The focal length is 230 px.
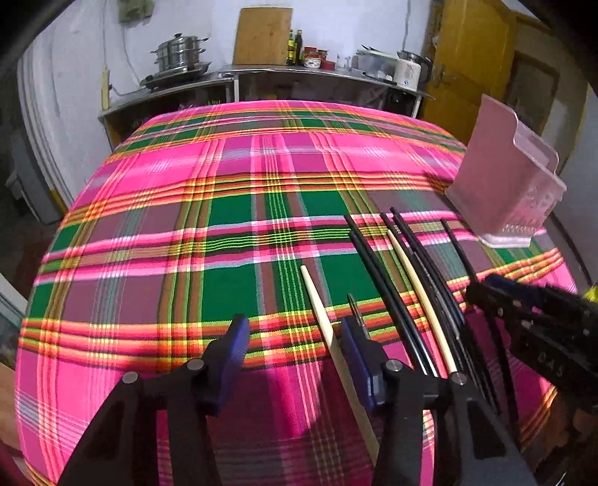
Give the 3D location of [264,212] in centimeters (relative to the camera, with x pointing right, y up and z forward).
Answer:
(-2.5, 4.0, 18.1)

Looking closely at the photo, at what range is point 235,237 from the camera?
0.16 meters

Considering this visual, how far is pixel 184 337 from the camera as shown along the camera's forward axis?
4.59 inches

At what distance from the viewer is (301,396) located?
104 mm

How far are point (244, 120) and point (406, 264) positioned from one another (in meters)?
0.32

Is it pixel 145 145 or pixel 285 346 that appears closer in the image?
pixel 285 346

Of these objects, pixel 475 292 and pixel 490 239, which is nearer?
pixel 475 292

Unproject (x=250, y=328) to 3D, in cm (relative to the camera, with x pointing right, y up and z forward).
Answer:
(-2.6, -3.7, 12.4)

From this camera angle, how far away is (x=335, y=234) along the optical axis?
0.17m

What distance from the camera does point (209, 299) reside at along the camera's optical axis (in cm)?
13.3

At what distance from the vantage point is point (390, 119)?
416 mm

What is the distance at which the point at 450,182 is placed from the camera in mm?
252

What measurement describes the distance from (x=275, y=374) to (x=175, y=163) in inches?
9.63

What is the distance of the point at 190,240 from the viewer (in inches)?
6.22

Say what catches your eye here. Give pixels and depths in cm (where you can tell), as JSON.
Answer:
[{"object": "cream chopstick", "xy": [318, 303], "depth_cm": 13.4}, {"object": "metal counter", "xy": [261, 71], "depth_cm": 78.1}, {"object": "wooden cutting board", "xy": [263, 36]}, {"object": "steamer pot", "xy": [179, 52]}, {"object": "yellow door", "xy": [467, 67]}, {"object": "plaid tablecloth", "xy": [232, 224], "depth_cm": 17.1}]

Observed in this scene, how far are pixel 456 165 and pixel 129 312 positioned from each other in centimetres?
47.1

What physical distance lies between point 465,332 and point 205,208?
224 millimetres

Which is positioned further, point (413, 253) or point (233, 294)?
point (413, 253)
